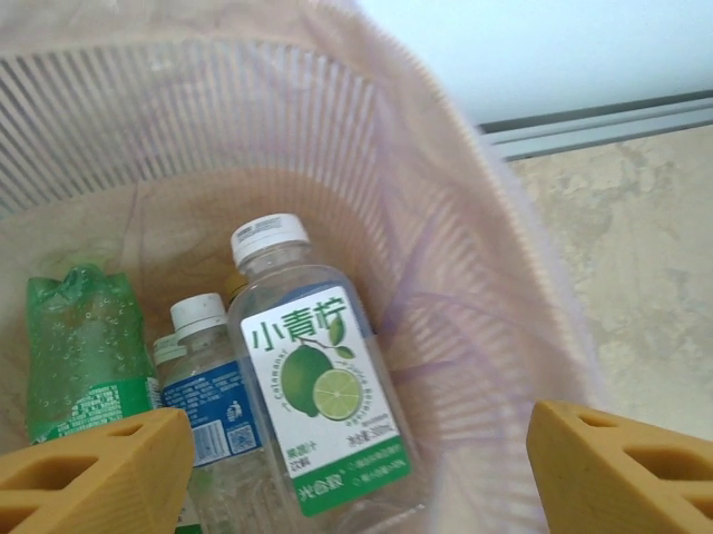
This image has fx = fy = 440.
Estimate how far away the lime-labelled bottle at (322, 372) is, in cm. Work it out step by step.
Real size ~ 6.4 cm
Edge pixels: (251, 398), (379, 353)
Size in pixels = sqrt((379 - 251)**2 + (398 - 353)**2) = 136 px
Depth = focal length * real size / size in pixels = 440 * 6.4 / 136 = 20.7 cm
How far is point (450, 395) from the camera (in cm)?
18.9
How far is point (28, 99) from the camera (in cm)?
17.2
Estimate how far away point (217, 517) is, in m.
0.216
